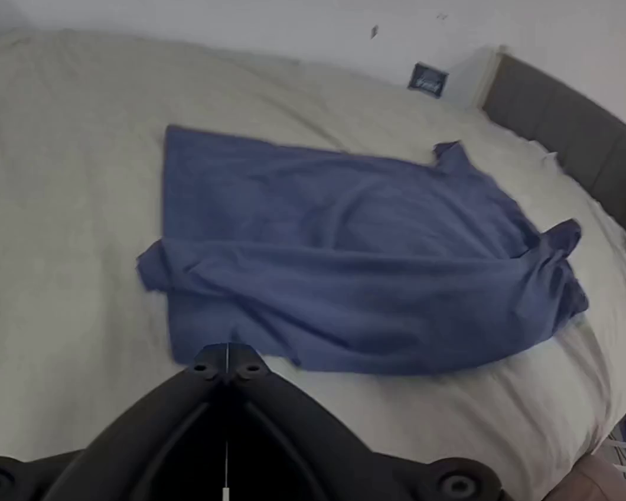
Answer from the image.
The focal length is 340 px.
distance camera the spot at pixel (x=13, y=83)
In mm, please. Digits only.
355
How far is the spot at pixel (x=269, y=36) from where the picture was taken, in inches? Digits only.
38.0
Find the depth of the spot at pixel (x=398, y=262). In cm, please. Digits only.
32.6
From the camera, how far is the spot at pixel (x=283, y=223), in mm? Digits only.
337
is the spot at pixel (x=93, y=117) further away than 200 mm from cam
yes
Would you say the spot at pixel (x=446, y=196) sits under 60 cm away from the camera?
yes
